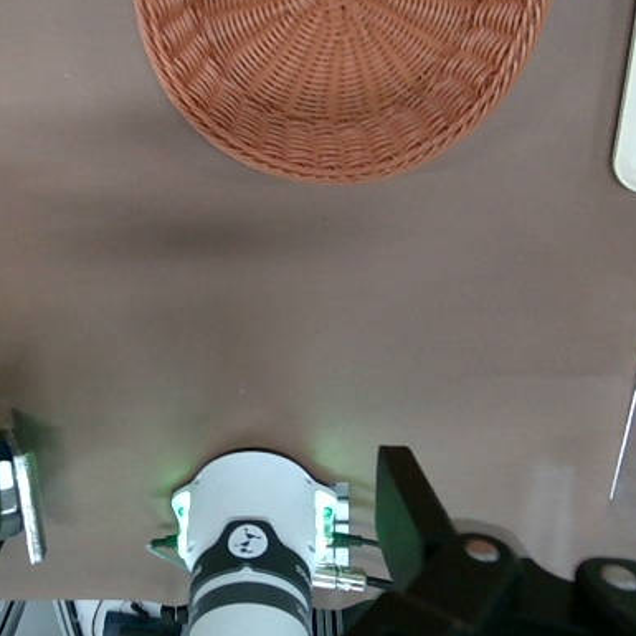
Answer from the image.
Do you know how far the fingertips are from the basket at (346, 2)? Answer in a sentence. Distance from the claw tips to the basket at (346, 2) is estimated at 42.2 centimeters.
